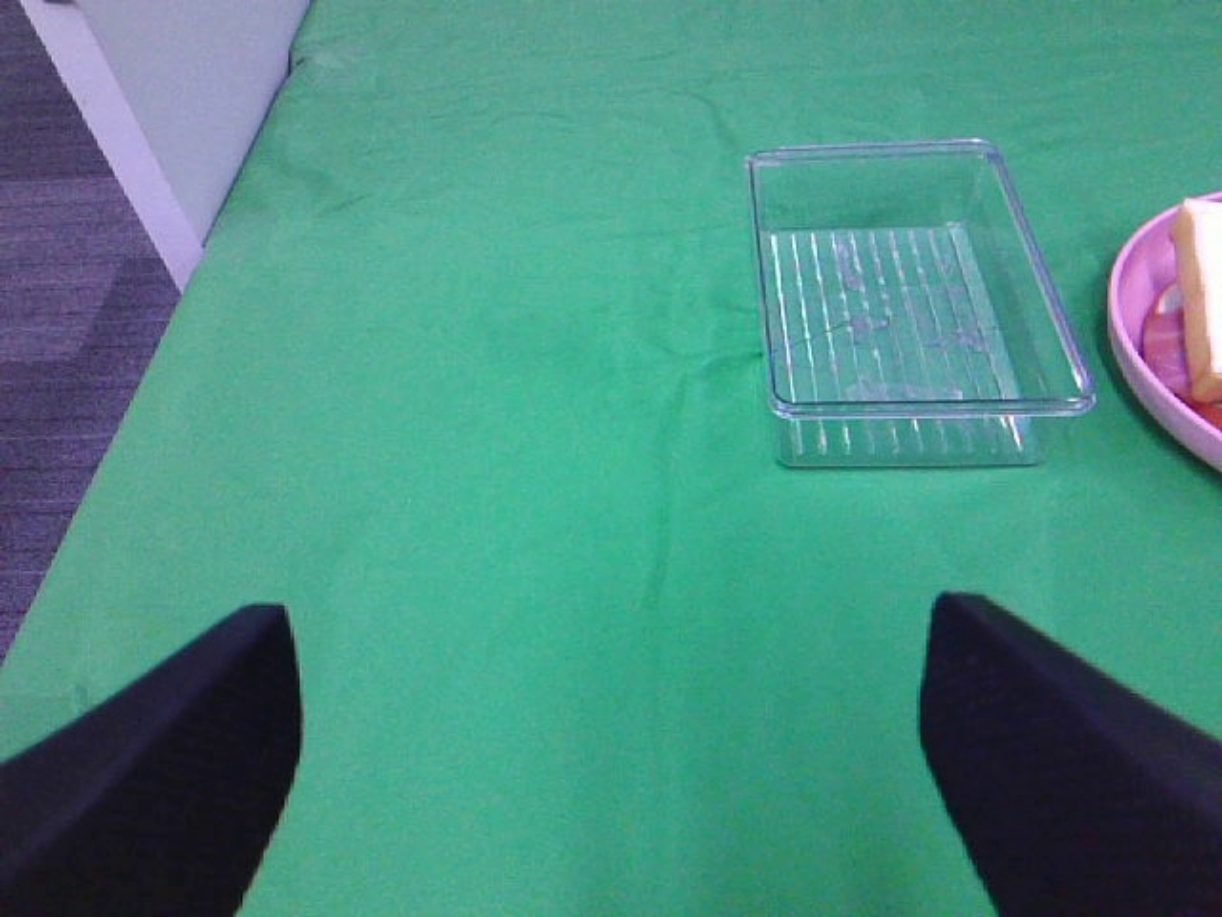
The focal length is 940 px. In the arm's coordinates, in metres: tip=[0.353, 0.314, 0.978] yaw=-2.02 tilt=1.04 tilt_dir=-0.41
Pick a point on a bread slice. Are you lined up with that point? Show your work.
Bread slice: at (1198, 220)
Where the gripper would land if lowered straight down: below the picture
Offset right in the picture ≈ 0.269 m
Offset up in the picture ≈ 0.298 m
Picture right, in the arm's axes = (cos(yaw), sin(yaw)) = (cos(-2.02), sin(-2.02)) = (-0.434, -0.901)
Picture up, in the arm's axes = (-sin(yaw), cos(yaw)) = (0.901, -0.434)
Move = offset right × picture right + offset up × picture up = 0.269 × (-0.434, -0.901) + 0.298 × (0.901, -0.434) = (0.152, -0.372) m
Goal = tip + move = (0.353, 0.314) + (0.152, -0.372) = (0.505, -0.058) m
Length of the move = √(0.152² + (-0.372)²) = 0.402 m
Lined up (within 0.02 m)? 0.402 ≥ 0.02, so no
